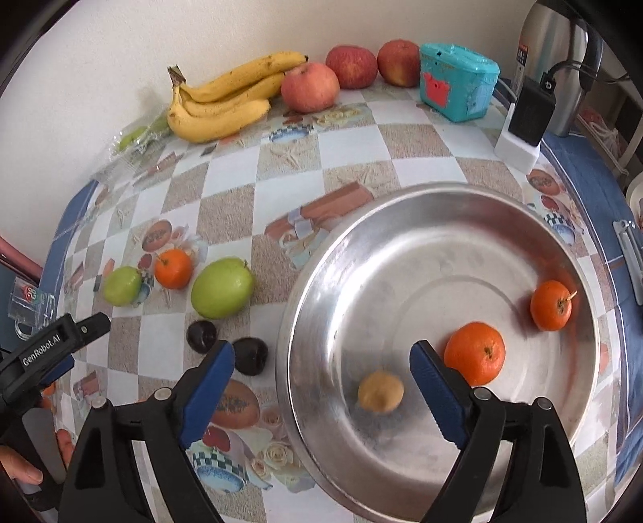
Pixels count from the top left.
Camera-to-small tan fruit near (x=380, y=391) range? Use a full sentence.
The small tan fruit near (x=380, y=391) sits 12.7 cm from the camera.
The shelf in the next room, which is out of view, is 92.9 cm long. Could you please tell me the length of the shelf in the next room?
92.9 cm
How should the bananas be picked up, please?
Gently, without squeezing them
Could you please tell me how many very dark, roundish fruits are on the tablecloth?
Two
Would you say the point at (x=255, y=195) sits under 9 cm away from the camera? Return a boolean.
false
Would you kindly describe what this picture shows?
A robot gripper reaches over a table with a checked cloth, where a large metal bowl holds a few round items and assorted fruit lies around it.
